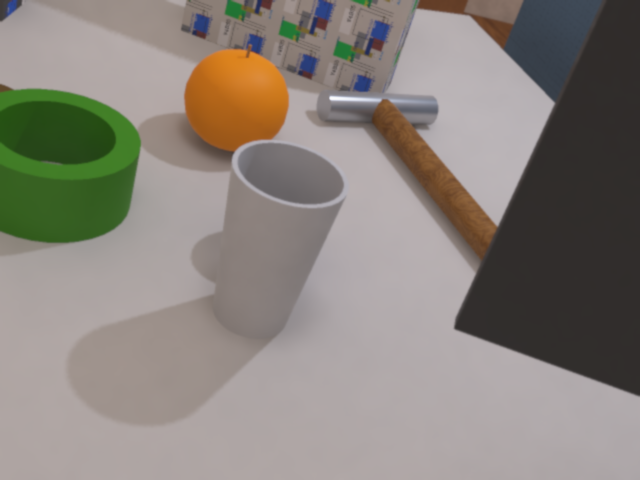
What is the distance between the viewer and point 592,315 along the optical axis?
0.378 meters

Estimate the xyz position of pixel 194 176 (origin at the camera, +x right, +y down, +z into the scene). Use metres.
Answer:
(-0.092, -0.047, 0.675)

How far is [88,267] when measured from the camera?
563 mm

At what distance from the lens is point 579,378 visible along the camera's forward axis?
604 millimetres

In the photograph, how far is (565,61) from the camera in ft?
3.524

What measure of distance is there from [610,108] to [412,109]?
493 mm

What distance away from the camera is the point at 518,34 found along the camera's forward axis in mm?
1158

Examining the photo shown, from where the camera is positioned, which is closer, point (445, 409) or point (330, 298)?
point (445, 409)

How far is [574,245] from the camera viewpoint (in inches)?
14.31

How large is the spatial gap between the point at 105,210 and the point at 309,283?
139mm

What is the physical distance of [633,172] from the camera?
1.123 feet

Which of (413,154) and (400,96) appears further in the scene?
(400,96)

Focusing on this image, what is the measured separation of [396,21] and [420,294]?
0.948ft

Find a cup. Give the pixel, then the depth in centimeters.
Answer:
(273, 232), 49.6 centimeters

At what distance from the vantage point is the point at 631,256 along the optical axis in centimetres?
36.0

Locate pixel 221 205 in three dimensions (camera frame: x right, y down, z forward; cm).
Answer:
(-7.0, -2.4, 65.5)

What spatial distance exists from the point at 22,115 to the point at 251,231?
20.8cm

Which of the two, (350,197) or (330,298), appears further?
(350,197)
